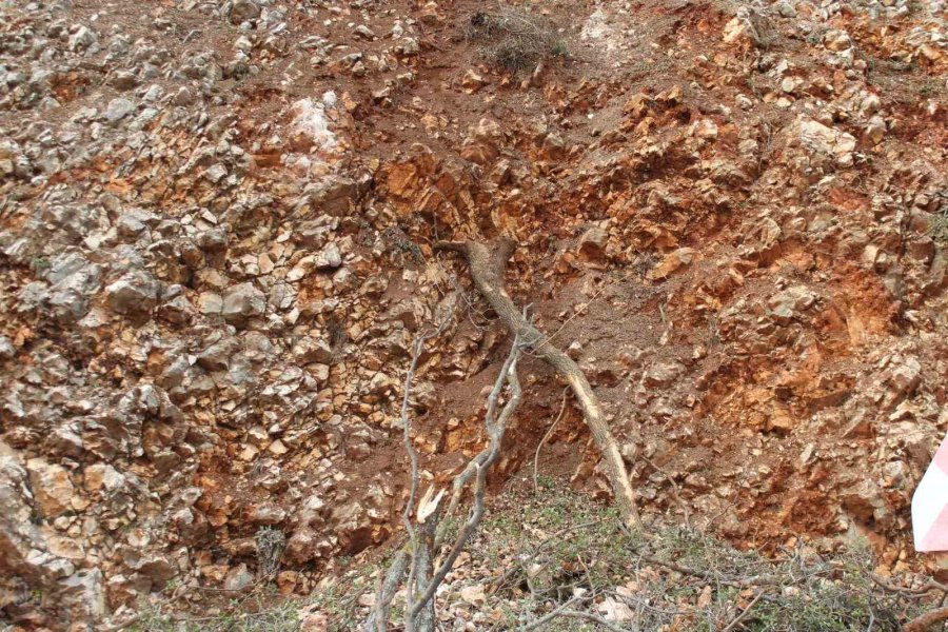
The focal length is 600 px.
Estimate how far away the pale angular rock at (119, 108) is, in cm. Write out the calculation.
Opposite edges: (107, 120), (129, 99)
Real size ≈ 27.7 cm
Size in pixels = √((129 − 107)² + (120 − 99)²) = 30 px
Distance from the camera = focal length × real size ÷ size in pixels = 600 × 27.7 ÷ 30 = 554.0 cm
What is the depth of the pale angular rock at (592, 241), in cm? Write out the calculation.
Opposite edges: (593, 225), (593, 261)
Real size ≈ 33.2 cm
Size in pixels = 261 − 225 = 36 px
Distance from the camera = focal length × real size ÷ size in pixels = 600 × 33.2 ÷ 36 = 553.3 cm
